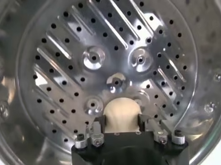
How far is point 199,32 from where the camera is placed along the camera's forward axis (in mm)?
214

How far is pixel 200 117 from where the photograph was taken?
222 millimetres

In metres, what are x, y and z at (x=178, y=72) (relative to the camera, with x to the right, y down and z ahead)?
(0.117, -0.017, 0.255)

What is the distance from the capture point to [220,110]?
0.654ft

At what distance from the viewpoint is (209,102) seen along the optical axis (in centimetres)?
21.6

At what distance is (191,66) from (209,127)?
9.8cm

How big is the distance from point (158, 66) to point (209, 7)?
0.105 meters

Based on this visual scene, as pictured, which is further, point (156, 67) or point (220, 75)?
point (156, 67)

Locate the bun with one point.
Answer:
(123, 115)

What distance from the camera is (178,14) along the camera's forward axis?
242 mm

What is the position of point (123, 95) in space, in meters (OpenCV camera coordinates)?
(0.021, 0.021, 0.242)

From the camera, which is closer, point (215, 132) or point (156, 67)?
point (215, 132)

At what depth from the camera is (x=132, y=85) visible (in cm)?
24.6

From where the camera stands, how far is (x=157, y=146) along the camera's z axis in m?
0.138

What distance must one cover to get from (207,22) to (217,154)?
17.01 inches

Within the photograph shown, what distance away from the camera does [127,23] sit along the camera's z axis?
240 mm

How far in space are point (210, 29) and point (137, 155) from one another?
7.41 inches

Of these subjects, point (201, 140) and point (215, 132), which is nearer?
point (215, 132)
